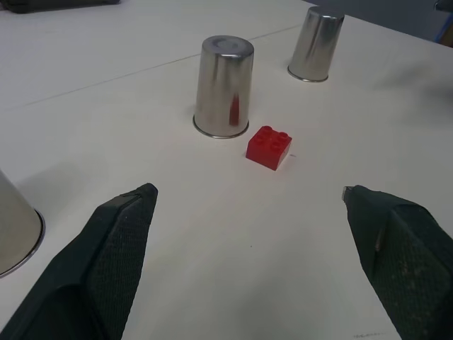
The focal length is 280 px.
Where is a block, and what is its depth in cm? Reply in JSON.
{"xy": [267, 148], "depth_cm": 24.4}
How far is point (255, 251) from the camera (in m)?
0.185
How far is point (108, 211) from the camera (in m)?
0.074
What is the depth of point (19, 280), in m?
0.167
